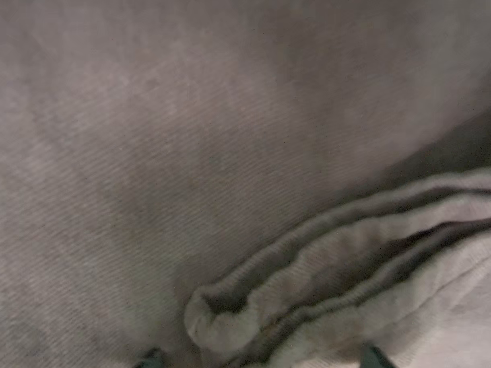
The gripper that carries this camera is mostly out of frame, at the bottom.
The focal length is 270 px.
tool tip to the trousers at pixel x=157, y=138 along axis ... 1 centimeter.
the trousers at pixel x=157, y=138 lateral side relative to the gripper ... Left.
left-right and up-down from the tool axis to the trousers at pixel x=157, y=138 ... It's 2.6 cm left and 7.1 cm up in the gripper's frame.
